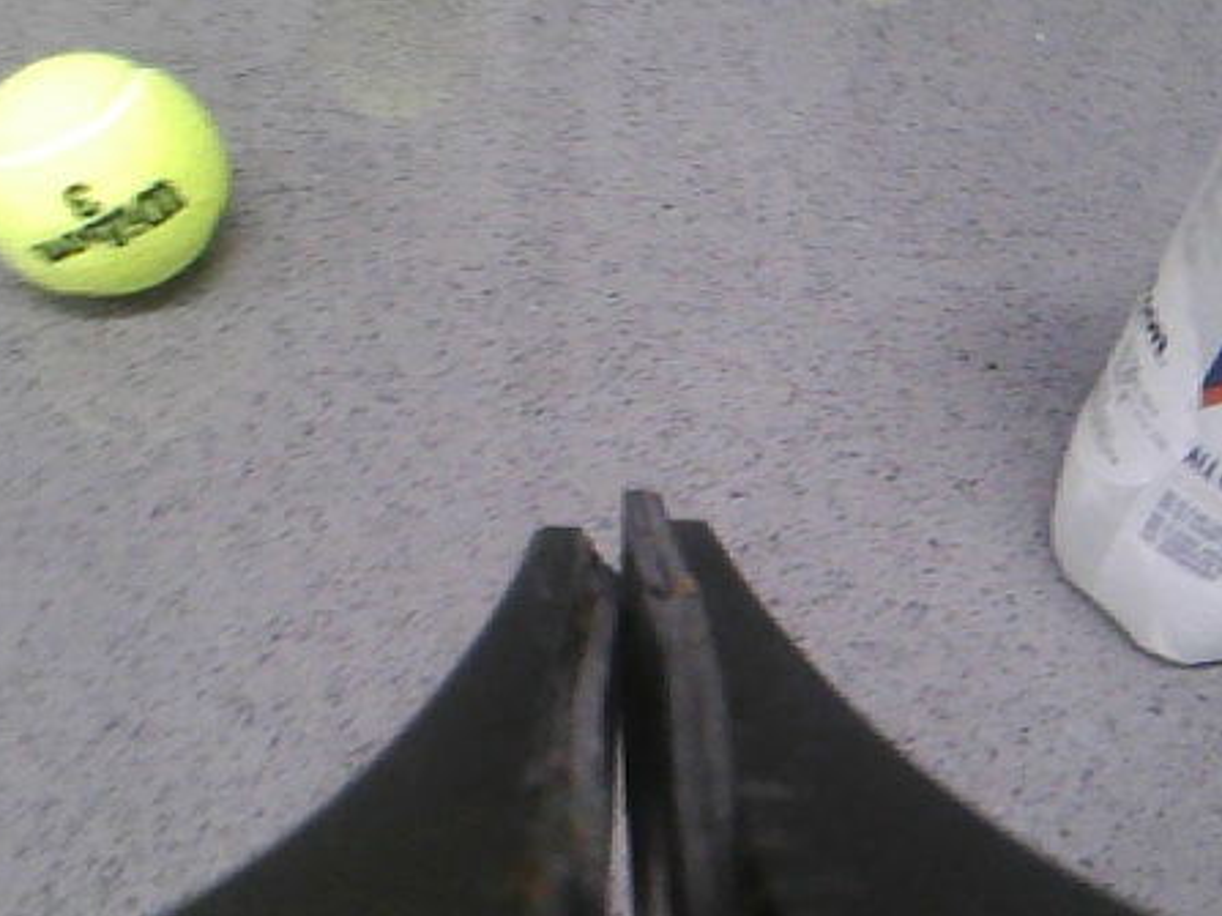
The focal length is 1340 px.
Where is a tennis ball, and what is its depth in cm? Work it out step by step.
Position in the image: (94, 162)
Edge pixels: (95, 53), (95, 293)
Apparent size = 293 - 53 = 240 px
Actual size: about 6.6 cm
Depth = focal length * actual size / apparent size = 1340 * 6.6 / 240 = 36.9 cm
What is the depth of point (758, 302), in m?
0.426
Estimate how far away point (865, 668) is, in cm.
33.3
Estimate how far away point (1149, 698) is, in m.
0.332
